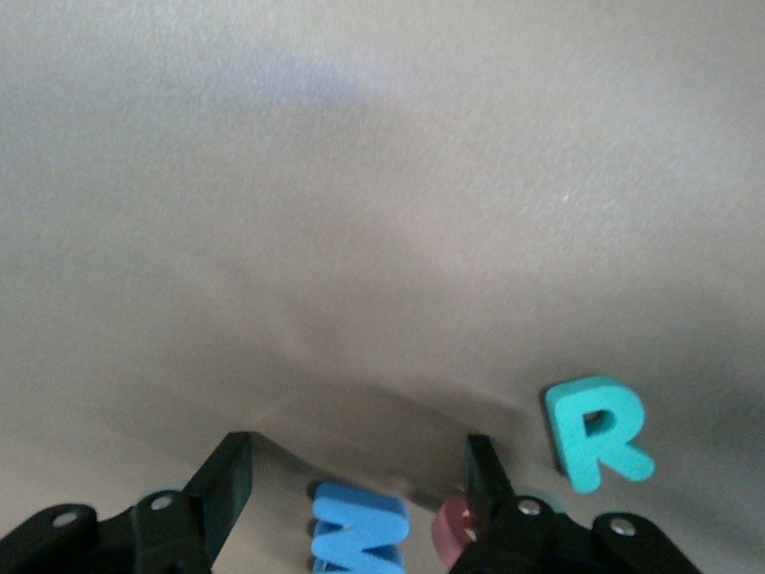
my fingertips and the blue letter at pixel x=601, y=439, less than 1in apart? No
